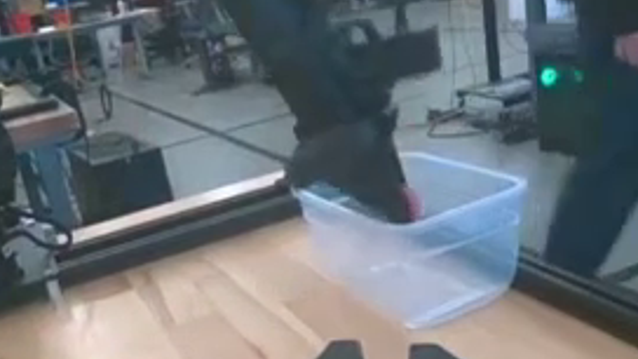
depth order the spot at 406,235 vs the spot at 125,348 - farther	spot at 125,348
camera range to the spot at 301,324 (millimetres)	583
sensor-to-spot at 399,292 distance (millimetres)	540
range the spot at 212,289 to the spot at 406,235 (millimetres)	235
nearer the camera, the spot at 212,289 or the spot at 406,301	spot at 406,301
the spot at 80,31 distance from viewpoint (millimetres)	4184
